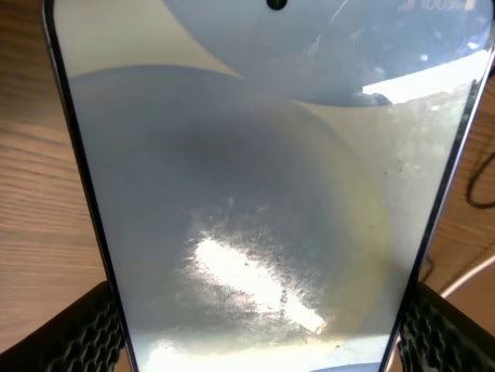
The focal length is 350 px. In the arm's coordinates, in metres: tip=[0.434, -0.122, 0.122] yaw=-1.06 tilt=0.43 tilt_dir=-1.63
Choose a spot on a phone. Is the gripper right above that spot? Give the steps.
Phone: at (269, 101)
Where the gripper would land: (247, 302)
Error right in the image ≈ 0.005 m
Error up in the image ≈ 0.058 m
Image right, in the arm's axes = (cos(yaw), sin(yaw)) = (cos(-1.06), sin(-1.06)) = (0.489, -0.872)
Image up, in the arm's axes = (-sin(yaw), cos(yaw)) = (0.872, 0.489)
Move = error right · image right + error up · image up = 0.005 · (0.489, -0.872) + 0.058 · (0.872, 0.489) = (0.053, 0.024) m
Target = tip + move = (0.434, -0.122) + (0.053, 0.024) = (0.487, -0.098) m
Length of the move = √(0.053² + 0.024²) = 0.058 m
Lined up (within 0.02 m)? 0.058 ≥ 0.02, so no
